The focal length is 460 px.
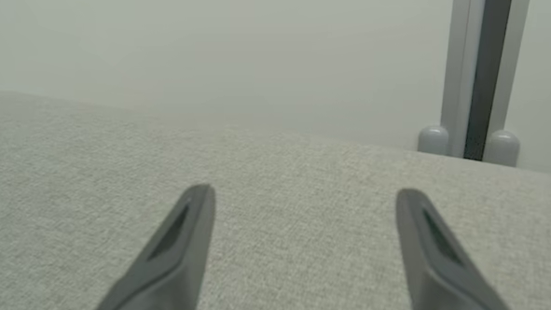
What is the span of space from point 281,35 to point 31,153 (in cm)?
40.5

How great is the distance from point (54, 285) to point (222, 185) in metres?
0.094

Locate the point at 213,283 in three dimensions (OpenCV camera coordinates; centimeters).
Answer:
(-2.4, 4.8, 16.9)

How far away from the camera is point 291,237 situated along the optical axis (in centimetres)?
19.4

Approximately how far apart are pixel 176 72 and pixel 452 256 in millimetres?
702

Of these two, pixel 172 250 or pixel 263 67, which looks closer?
pixel 172 250

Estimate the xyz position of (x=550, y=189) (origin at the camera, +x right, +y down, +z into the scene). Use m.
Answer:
(0.143, 0.017, 0.224)

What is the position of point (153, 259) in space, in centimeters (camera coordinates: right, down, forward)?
(-2.3, 2.0, 8.7)

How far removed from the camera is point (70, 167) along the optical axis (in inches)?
10.90

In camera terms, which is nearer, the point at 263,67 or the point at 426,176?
the point at 426,176

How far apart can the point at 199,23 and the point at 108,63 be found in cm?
20.5

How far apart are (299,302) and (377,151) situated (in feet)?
0.493

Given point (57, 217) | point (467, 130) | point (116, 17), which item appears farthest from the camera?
point (116, 17)

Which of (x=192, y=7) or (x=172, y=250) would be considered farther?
(x=192, y=7)

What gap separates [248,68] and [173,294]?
2.021 ft

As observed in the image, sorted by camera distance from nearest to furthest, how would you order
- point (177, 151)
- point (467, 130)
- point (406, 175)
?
point (406, 175)
point (177, 151)
point (467, 130)

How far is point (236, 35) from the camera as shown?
669 millimetres

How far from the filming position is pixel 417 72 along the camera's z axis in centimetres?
56.9

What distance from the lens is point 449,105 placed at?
56.8cm

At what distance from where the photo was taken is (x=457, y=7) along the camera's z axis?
1.718 feet

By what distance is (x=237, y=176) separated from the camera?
254 millimetres

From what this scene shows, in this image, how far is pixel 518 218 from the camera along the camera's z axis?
0.650ft

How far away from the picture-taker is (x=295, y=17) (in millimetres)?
618
